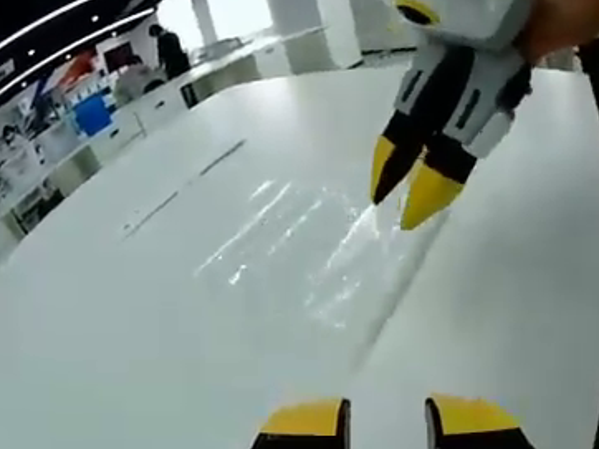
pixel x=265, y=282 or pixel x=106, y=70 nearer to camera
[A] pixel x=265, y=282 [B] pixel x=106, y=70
A
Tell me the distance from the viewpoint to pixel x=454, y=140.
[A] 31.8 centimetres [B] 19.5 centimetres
B
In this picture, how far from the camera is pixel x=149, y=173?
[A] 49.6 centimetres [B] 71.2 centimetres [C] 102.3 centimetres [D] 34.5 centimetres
B
